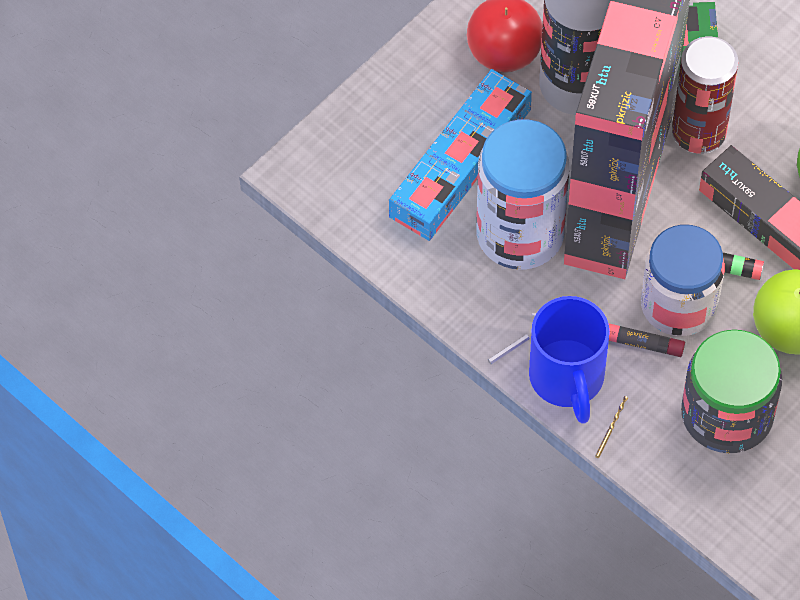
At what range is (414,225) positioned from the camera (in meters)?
2.881

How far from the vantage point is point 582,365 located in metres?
2.734

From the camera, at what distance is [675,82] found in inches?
113.02

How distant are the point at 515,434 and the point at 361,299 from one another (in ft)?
0.888

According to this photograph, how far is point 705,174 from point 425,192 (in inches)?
10.46

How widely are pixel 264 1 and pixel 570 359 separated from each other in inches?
54.17

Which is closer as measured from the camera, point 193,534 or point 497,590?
point 193,534

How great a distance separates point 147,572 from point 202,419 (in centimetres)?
104.7

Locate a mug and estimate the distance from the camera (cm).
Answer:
(569, 353), 282.8 cm

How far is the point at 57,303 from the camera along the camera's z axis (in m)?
3.867

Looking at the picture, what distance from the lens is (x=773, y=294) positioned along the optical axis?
9.134 ft

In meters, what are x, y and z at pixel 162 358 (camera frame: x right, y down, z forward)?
(-0.299, 0.074, 3.829)

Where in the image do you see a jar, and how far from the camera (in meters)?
[522,194], 2.748 meters

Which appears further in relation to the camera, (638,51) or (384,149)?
(384,149)

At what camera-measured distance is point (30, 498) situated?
2883 millimetres

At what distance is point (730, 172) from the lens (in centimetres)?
287.7

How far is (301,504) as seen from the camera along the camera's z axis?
373.4 centimetres

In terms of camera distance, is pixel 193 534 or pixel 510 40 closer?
pixel 193 534

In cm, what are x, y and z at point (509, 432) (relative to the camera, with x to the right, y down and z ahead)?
(13.6, 16.5, 377.7)
